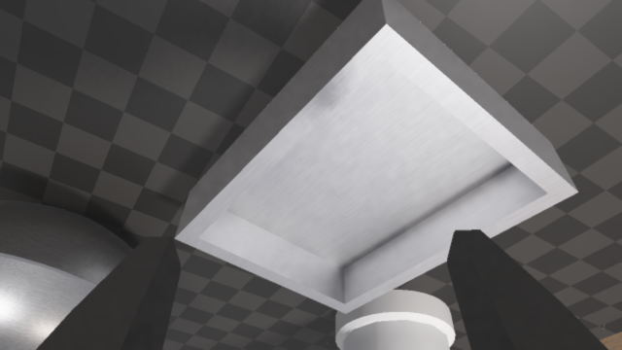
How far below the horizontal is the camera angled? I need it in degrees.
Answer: 45
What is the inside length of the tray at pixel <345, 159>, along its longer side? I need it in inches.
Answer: 5
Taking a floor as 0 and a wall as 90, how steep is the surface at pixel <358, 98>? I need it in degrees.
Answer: 0
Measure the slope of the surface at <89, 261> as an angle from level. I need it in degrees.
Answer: 81
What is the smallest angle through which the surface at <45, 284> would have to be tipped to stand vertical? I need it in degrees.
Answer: 54
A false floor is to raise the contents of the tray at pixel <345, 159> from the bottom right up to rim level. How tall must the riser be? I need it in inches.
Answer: 1
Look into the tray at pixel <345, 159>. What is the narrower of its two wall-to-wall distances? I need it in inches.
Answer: 4
